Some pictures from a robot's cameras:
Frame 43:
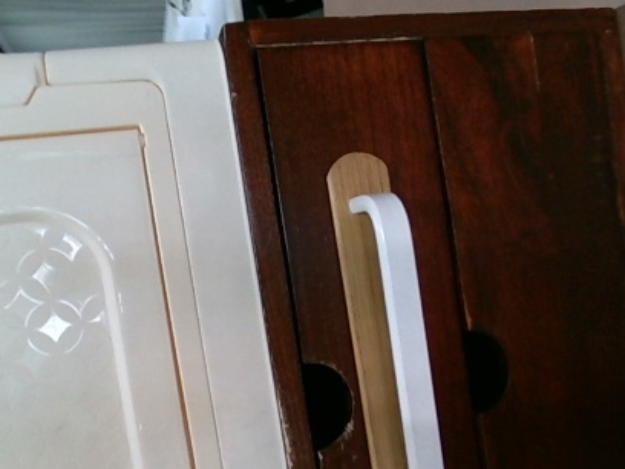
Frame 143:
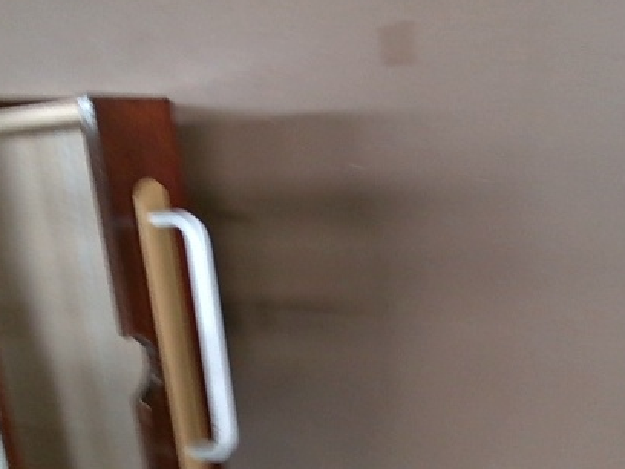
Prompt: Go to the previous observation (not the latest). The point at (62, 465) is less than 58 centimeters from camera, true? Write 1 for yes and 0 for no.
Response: 1

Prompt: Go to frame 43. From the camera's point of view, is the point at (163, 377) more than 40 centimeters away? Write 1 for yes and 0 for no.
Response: 0

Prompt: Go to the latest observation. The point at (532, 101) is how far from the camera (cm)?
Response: 41.5 centimeters.

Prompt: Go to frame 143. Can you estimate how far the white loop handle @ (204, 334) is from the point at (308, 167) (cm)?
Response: That's roughly 17.1 centimeters.

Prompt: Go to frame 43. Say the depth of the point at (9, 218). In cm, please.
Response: Roughly 23.4 centimeters from the viewpoint.

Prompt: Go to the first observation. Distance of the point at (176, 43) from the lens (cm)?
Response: The point at (176, 43) sits about 25.9 centimeters away.

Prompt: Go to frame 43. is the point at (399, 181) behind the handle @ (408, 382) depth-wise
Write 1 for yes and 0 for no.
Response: 1

